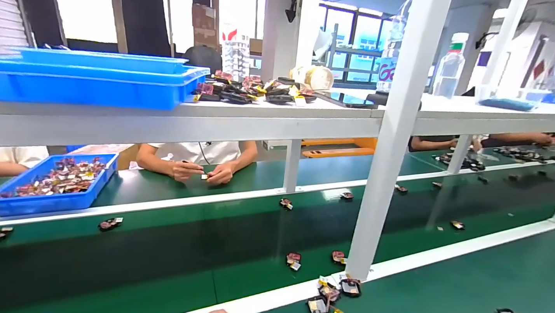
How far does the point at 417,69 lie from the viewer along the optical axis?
39.8 centimetres

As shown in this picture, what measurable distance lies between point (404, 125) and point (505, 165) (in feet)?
4.583

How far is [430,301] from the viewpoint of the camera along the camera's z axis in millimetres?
505

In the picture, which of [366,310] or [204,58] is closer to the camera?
[366,310]

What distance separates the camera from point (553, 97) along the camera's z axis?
101.3 cm

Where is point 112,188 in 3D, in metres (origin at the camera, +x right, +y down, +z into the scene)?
(-0.638, 0.122, 0.913)

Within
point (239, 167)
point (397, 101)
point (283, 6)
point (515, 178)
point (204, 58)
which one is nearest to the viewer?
point (397, 101)

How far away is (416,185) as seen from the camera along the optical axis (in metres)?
1.463

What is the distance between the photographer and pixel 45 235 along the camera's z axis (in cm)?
59.8

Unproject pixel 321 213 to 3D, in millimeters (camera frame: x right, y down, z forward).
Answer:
(160, 205, 857)

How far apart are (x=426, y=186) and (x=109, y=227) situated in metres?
1.538

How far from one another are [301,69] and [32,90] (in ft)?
1.783

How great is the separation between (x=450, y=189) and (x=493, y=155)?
49.0cm

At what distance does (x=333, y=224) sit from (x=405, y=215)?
3.762 ft

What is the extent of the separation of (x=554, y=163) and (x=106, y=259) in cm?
217.8

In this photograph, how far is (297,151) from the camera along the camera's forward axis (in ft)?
2.890

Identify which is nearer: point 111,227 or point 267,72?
point 111,227

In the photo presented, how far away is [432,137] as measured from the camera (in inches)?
63.98

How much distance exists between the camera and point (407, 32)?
401 millimetres

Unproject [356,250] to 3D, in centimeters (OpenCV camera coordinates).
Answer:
(18.8, 22.3, 56.2)

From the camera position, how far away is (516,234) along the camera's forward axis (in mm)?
974

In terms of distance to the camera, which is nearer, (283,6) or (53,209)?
(53,209)

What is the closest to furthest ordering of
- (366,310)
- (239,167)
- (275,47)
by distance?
1. (366,310)
2. (239,167)
3. (275,47)
